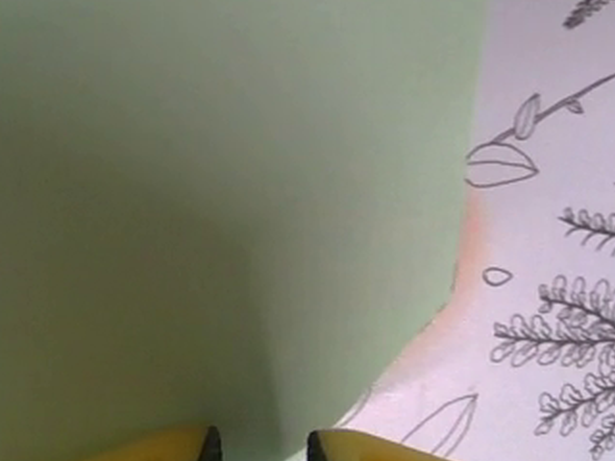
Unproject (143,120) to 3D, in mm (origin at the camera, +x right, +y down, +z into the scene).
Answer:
(-19, -13, 83)

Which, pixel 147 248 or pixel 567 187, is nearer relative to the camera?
pixel 147 248

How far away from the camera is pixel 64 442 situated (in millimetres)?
90

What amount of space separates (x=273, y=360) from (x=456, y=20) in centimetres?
5.0

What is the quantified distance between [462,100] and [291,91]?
0.95 inches

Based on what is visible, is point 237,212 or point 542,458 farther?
point 542,458

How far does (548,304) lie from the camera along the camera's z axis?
11.4 cm

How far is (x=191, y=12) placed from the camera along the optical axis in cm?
8.3

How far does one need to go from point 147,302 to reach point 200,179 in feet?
0.05

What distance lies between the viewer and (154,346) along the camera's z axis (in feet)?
0.30

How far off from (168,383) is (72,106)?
0.119 feet

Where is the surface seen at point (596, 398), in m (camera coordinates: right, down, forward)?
(0.046, 0.027, 0.123)

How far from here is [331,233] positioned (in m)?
0.10

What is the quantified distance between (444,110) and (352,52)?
0.02 meters

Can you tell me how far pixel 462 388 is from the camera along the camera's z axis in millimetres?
113

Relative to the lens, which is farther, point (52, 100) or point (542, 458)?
point (542, 458)

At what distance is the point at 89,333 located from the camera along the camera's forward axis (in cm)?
8.7

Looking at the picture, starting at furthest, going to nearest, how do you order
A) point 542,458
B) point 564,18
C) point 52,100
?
point 542,458
point 564,18
point 52,100

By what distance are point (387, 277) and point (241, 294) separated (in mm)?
21

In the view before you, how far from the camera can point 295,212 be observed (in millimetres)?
94

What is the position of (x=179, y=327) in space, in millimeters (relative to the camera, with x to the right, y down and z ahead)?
(-16, 12, 92)

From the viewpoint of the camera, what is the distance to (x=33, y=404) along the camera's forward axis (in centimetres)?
8.7

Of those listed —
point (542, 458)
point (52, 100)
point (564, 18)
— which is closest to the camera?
point (52, 100)
